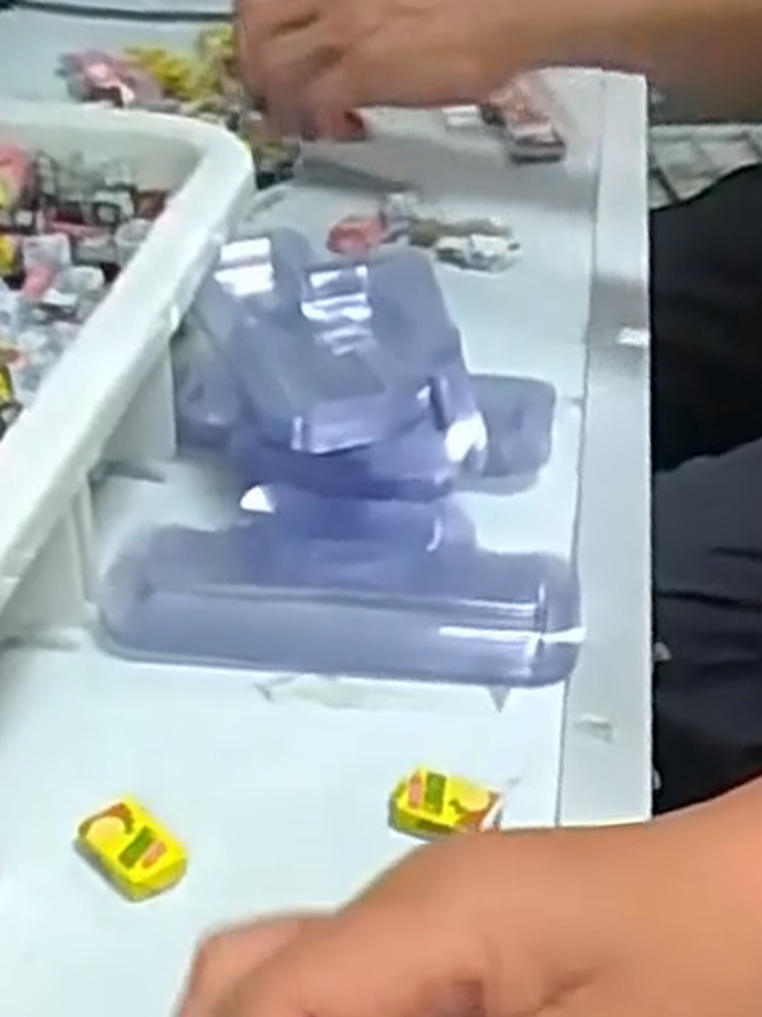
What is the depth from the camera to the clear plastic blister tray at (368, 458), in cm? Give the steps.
Edges: (99, 603), (578, 603)
Physical size across the line of sight ≈ 15.6 cm
Apparent size = 578 - 99 = 479 px
Focal length ≈ 1410 px
Depth = focal length · physical size / apparent size = 1410 · 15.6 / 479 = 45.9 cm
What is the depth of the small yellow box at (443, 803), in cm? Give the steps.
Edges: (390, 794), (492, 823)
Physical size across the line of sight ≈ 2.8 cm
Apparent size = √((492 - 390)² + (823 - 794)²) = 106 px
Depth = focal length · physical size / apparent size = 1410 · 2.8 / 106 = 37.2 cm
